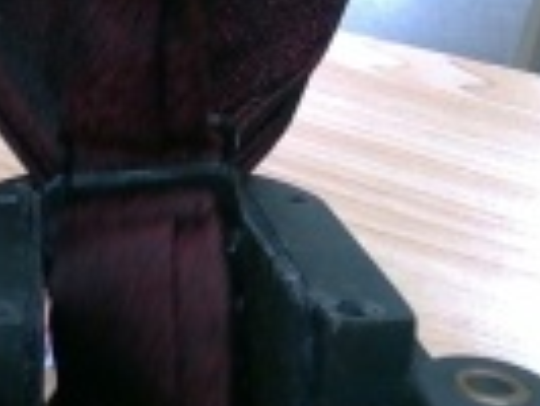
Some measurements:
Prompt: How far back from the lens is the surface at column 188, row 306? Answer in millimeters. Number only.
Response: 87

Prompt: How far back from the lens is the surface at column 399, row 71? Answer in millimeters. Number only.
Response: 419

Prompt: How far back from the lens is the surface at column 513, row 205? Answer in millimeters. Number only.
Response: 350

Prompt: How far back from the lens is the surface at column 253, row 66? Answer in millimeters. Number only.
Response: 97

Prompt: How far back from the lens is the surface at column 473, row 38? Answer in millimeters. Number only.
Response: 1831

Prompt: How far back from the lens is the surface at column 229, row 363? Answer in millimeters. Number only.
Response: 89

